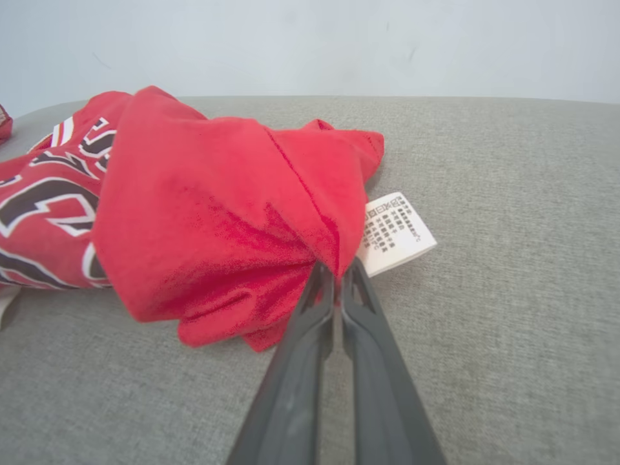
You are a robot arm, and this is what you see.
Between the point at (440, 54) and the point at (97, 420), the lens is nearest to the point at (97, 420).
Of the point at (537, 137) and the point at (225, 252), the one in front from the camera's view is the point at (225, 252).
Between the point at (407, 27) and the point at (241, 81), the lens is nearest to the point at (407, 27).
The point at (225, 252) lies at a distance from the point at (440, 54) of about 44.1 cm.
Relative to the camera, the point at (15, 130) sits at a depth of 41.1 cm.
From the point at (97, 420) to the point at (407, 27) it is 49.7 cm.
